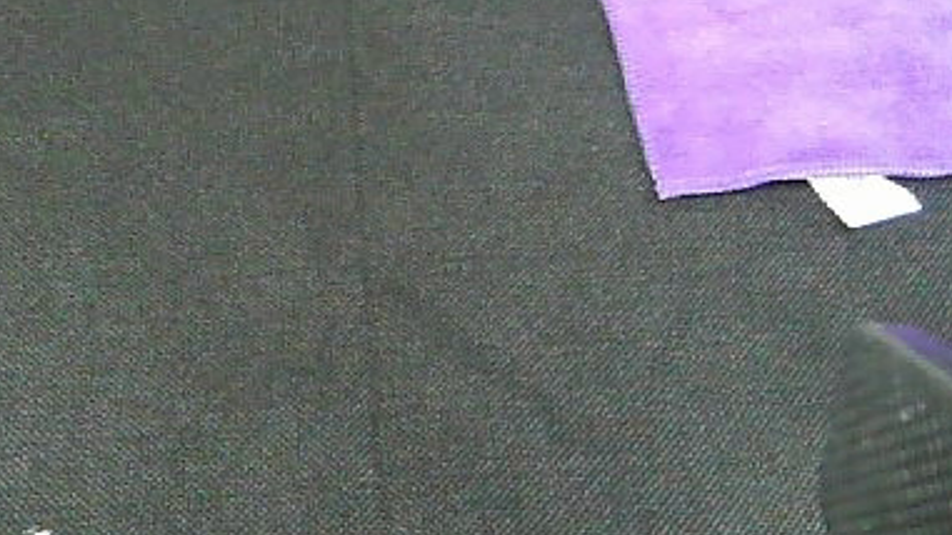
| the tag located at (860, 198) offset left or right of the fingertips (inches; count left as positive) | -7 |
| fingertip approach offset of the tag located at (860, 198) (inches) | 11 |
